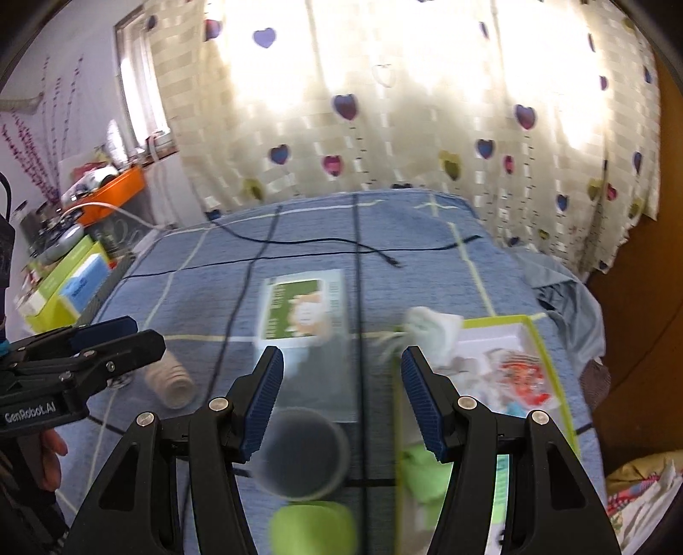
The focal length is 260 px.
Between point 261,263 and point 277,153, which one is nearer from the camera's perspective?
point 261,263

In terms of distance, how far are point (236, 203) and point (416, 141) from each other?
0.44 metres

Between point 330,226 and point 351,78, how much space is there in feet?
1.05

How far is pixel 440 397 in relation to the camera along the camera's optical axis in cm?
7.7

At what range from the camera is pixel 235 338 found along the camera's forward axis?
11.78 inches

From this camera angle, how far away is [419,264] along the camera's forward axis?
36.0 centimetres

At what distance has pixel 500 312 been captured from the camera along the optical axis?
0.913 feet

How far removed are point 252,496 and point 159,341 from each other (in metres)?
0.16

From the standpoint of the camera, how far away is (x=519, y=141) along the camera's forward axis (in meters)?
0.45

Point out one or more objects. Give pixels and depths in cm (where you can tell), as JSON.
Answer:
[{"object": "green cloth", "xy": [427, 469], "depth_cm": 15.2}, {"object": "black cable", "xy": [324, 240]}, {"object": "lime-rimmed box", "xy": [538, 343], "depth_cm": 20.3}, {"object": "orange tray", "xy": [115, 192]}, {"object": "beige roll", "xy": [170, 379], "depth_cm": 21.4}, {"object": "dark round roll", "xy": [305, 452], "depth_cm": 14.7}]

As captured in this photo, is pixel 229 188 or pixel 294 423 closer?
pixel 294 423

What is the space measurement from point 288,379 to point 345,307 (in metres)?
0.09

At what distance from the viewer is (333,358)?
7.86 inches

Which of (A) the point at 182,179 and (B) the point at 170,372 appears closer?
(B) the point at 170,372

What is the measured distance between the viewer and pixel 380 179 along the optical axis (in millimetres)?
557

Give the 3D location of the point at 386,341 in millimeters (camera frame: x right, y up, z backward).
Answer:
(39, -47, -216)

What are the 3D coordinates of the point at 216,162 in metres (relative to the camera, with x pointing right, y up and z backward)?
(-0.272, 0.274, -0.488)

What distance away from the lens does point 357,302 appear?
321 millimetres
